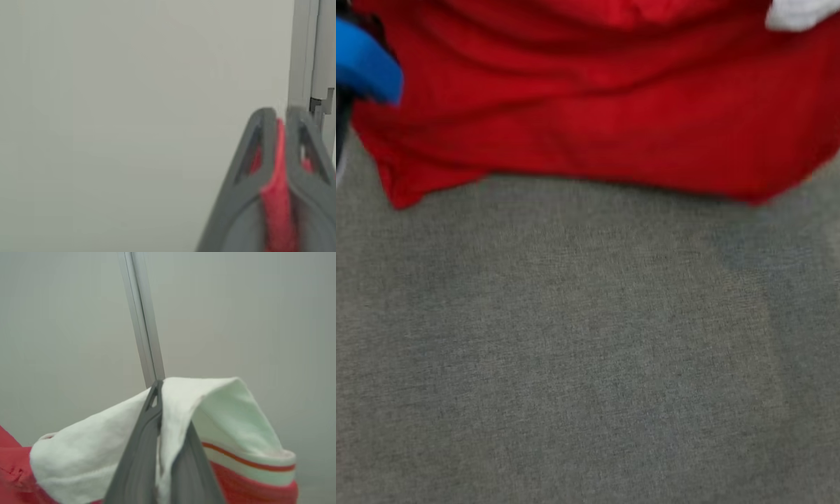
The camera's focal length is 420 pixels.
I'd like the distance from the camera to the spot at (x=11, y=194).
=> 48.1 centimeters.
What's the depth of the spot at (x=24, y=226) in this frame?
=> 49.7 centimeters.
Please tell me the depth of the spot at (x=37, y=147) as seen from the camera.
=> 46.3 centimeters.
What is the depth value of the spot at (x=136, y=138)?
=> 46.7 centimeters.
What's the distance from my viewpoint to the spot at (x=34, y=240)?
=> 50.4 centimeters.
